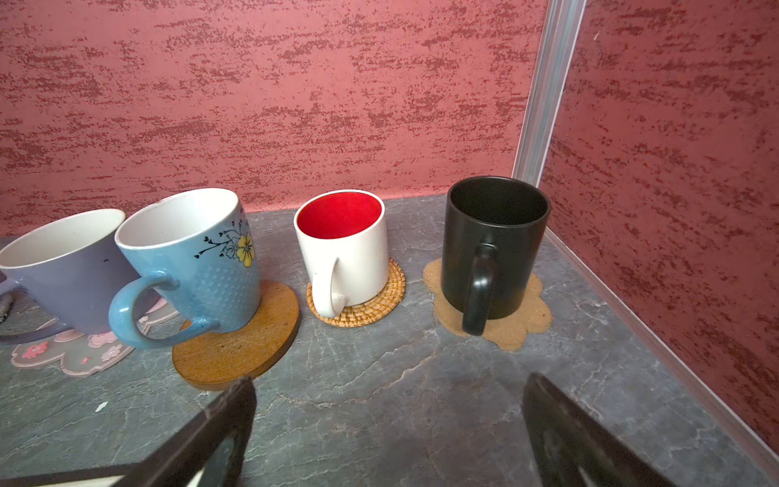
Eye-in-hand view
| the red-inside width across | 8cm. |
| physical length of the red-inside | 11cm. |
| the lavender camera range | 23cm. |
